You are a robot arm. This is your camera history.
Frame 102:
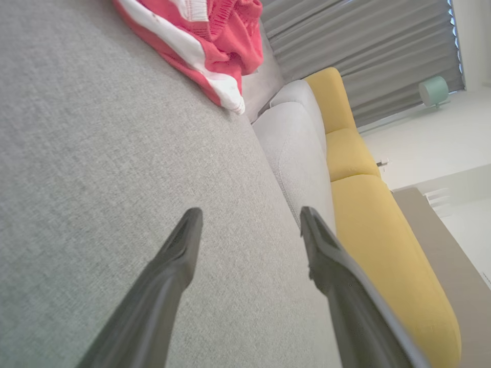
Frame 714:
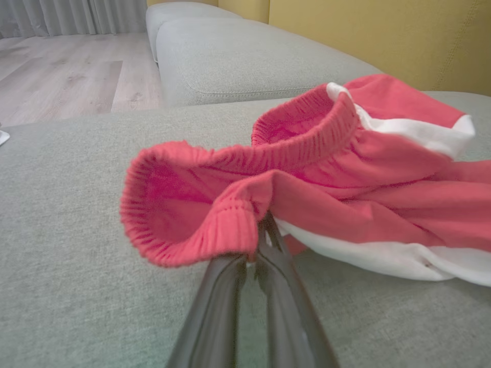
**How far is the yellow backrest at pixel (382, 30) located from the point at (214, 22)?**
Just about 68.5 cm.

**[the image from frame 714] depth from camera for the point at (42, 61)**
That's 191.9 cm.

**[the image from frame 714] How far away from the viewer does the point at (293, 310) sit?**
The depth is 6.1 cm.

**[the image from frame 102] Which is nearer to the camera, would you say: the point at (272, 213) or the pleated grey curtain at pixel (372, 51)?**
The point at (272, 213).

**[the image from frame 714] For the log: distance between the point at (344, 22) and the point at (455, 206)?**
I'd say 94.0 cm.

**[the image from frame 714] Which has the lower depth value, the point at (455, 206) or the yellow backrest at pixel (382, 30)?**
The point at (455, 206) is closest.

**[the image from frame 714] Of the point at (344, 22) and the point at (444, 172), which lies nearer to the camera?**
I'd say the point at (444, 172).

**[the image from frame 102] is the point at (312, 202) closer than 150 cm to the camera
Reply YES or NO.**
YES

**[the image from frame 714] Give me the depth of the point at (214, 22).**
It's roughly 107.3 cm from the lens.

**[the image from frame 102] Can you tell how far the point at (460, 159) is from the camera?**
It's about 181.6 cm away.

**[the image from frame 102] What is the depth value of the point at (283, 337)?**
Looks like 25.9 cm.

